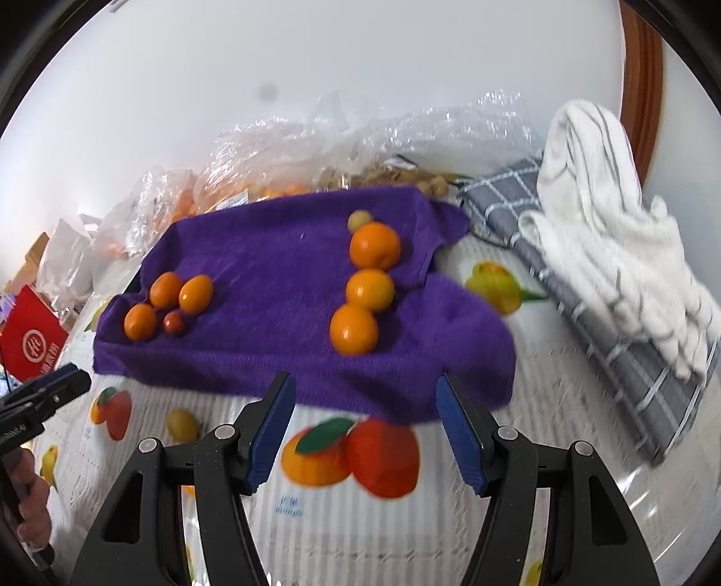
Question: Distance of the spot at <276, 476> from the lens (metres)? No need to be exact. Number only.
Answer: 0.14

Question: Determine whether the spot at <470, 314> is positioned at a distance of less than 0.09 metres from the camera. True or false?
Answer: false

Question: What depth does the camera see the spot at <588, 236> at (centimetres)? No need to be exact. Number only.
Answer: 16

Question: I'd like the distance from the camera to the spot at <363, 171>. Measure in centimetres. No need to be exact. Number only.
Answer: 30

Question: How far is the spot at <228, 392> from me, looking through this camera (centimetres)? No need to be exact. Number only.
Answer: 18

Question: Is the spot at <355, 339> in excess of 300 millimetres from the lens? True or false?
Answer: false

